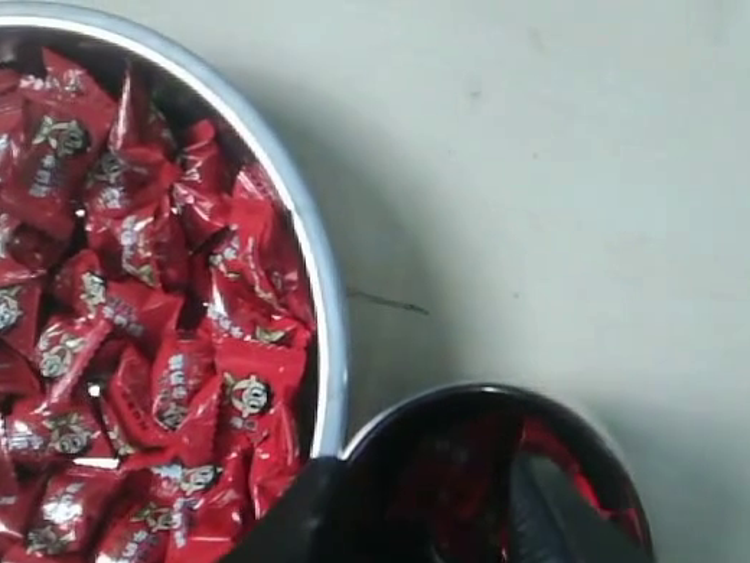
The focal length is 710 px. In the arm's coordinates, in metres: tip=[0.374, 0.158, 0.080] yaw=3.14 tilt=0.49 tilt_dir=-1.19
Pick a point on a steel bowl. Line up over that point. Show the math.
Steel bowl: pixel (10, 29)
Where the gripper would land: (487, 451)
Gap right in the picture ≈ -0.145 m
Gap up in the picture ≈ 0.127 m
Picture right, in the arm's axes = (cos(yaw), sin(yaw)) = (cos(3.14), sin(3.14)) = (-1.000, 0.002)
Picture up, in the arm's axes = (-sin(yaw), cos(yaw)) = (-0.002, -1.000)
Move = gap right * picture right + gap up * picture up = -0.145 * (-1.000, 0.002) + 0.127 * (-0.002, -1.000) = (0.145, -0.127) m
Target = tip + move = (0.374, 0.158) + (0.145, -0.127) = (0.519, 0.031) m
Length of the move = sqrt(0.145^2 + (-0.127)^2) = 0.193 m
Lined up before moving (within 0.02 m)? 0.193 >= 0.02, so no
